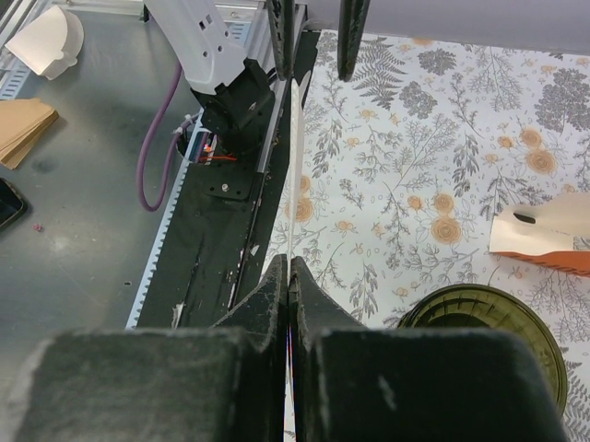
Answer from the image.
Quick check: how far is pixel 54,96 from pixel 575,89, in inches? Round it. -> 34 in
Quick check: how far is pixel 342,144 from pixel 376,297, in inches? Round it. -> 9 in
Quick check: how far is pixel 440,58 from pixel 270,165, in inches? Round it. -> 13 in
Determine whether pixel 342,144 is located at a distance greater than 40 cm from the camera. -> yes
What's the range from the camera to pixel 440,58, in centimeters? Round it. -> 60 cm
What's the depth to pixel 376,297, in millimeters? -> 460 mm
